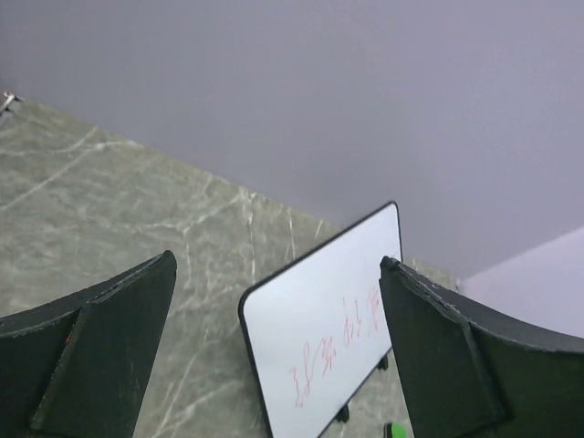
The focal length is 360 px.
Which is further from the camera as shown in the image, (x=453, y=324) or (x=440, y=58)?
(x=440, y=58)

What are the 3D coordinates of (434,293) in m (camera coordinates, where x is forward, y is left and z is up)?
(0.102, -0.041, -0.021)

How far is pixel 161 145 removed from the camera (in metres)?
0.701

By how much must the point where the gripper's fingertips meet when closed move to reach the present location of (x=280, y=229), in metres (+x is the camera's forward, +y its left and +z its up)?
(0.629, 0.016, 0.000)

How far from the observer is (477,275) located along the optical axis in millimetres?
1043

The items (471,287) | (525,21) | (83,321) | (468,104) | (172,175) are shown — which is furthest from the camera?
(471,287)

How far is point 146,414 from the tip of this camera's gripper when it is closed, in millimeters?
450

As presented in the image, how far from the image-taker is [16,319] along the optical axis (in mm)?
79

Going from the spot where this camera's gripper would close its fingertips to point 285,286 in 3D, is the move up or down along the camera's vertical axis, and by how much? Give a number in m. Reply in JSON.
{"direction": "down", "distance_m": 0.070}

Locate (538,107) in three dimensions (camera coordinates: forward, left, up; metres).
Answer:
(0.601, -0.422, 0.194)

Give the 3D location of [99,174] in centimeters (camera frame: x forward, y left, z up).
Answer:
(61.3, 33.1, 8.1)

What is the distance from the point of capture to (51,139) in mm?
599

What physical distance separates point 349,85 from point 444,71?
0.493ft

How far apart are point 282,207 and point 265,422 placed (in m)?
0.456

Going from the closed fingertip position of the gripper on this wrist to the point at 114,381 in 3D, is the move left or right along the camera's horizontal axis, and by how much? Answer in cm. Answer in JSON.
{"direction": "left", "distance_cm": 4.3}

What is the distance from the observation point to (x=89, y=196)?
58.5cm

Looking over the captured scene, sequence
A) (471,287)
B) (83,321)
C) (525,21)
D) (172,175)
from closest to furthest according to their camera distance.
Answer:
(83,321), (525,21), (172,175), (471,287)

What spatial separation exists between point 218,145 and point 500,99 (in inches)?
19.99

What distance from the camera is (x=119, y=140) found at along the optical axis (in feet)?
2.198

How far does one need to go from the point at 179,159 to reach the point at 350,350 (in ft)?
1.619

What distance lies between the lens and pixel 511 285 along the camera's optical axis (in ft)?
3.106

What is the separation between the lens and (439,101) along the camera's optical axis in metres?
0.603

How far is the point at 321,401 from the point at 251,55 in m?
0.552

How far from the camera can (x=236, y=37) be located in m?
0.531

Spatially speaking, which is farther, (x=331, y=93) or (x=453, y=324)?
(x=331, y=93)

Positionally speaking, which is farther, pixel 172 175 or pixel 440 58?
pixel 172 175

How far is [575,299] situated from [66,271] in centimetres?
102.6
